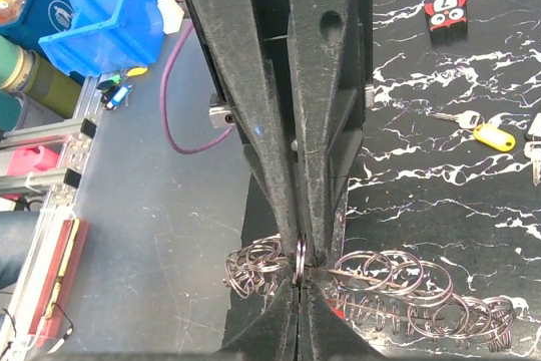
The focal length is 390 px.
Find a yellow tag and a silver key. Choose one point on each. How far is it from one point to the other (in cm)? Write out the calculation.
Yellow tag: pixel (488, 134), depth: about 46.1 cm
Silver key: pixel (537, 150), depth: about 43.7 cm
Offset across the image: about 5.1 cm
Depth offset = 46.1 - 43.7 = 2.4 cm
Straight-line distance = sqrt(offset across the image^2 + depth offset^2) = sqrt(5.1^2 + 2.4^2) = 5.6 cm
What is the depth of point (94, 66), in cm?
80.7
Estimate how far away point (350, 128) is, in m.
0.18
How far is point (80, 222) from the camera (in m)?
0.66
